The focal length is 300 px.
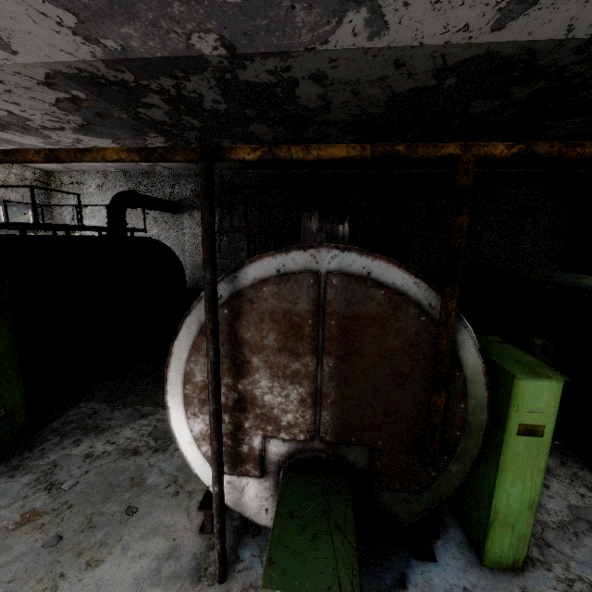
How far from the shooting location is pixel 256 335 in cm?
321

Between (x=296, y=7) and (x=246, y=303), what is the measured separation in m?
4.19

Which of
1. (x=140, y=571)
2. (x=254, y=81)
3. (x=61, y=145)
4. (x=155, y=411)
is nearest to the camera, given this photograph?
(x=140, y=571)

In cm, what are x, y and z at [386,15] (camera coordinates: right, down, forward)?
(127, -396, 418)

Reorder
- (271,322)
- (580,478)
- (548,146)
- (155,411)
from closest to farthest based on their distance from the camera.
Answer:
(548,146) < (271,322) < (580,478) < (155,411)

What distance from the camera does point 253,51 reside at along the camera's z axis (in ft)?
16.6

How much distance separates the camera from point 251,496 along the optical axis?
366 centimetres

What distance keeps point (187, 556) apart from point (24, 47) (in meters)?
8.25

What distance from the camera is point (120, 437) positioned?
18.6 ft

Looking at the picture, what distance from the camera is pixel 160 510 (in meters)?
4.17

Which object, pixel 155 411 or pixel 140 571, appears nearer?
pixel 140 571

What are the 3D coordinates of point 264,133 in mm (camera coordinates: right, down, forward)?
(-977, -4970, 9062)

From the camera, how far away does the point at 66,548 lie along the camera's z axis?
365cm

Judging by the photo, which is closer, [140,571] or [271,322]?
[271,322]

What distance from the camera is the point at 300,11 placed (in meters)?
4.14

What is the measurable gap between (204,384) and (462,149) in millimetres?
3363

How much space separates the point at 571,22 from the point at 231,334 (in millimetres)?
6452

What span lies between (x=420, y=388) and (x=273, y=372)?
158 centimetres

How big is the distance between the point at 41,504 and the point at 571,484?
8077mm

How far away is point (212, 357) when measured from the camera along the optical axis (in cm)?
278

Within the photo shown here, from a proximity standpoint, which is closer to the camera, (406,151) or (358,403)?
(406,151)

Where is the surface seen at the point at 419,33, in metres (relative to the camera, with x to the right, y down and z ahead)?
(1.90, -4.02, 4.54)

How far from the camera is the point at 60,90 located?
6555 mm
